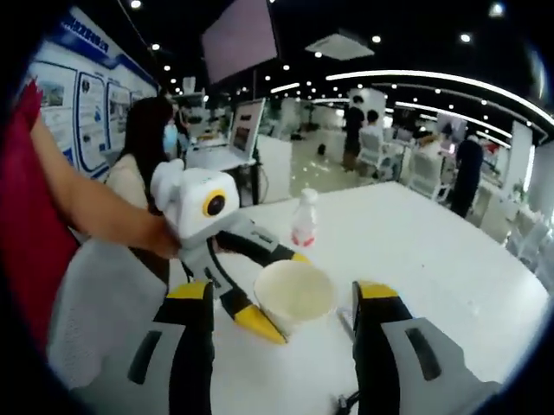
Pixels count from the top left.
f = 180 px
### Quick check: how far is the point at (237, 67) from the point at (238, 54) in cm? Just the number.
5.8

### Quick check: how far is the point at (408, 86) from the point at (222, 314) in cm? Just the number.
566.0

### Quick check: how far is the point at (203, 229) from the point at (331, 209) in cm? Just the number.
55.5

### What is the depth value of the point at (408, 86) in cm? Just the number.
323.7

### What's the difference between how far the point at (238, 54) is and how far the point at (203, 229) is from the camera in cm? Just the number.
35.7

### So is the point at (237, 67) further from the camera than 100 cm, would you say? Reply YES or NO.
NO

